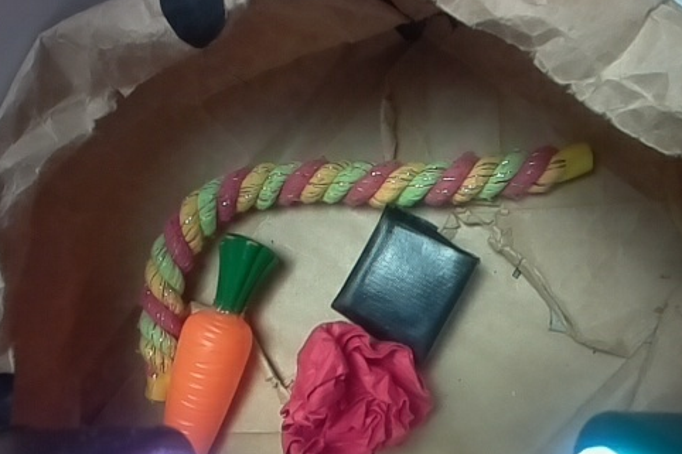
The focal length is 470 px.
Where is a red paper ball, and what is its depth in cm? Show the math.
Position in the image: (354, 403)
Edge pixels: (290, 394), (410, 431)
Span in pixels = sqrt((410 - 290)**2 + (431 - 394)**2) = 126 px
Physical span ~ 4.5 cm
Depth = focal length * physical span / span in pixels = 470 * 4.5 / 126 = 16.8 cm
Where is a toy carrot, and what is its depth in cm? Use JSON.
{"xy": [207, 365], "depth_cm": 18.9}
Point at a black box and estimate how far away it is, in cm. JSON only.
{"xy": [406, 279], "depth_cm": 17.8}
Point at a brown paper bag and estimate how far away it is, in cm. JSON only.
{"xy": [619, 61], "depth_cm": 9.2}
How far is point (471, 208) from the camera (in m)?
0.19
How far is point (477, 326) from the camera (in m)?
0.19
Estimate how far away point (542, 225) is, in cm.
18.7
